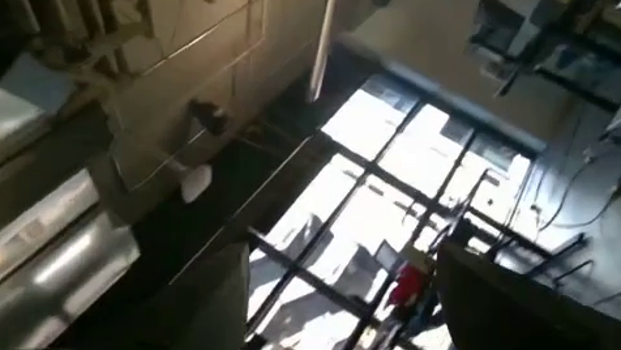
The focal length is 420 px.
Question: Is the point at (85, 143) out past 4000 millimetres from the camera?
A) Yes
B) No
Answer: B)

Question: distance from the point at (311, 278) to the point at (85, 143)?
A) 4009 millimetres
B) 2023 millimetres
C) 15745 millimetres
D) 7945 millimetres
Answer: B)

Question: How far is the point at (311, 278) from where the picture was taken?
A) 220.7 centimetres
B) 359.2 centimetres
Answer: B)

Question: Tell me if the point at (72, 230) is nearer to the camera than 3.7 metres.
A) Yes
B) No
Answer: A)

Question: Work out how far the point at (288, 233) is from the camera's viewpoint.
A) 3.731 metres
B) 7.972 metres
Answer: A)

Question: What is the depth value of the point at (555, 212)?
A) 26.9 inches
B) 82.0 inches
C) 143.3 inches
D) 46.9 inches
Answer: C)

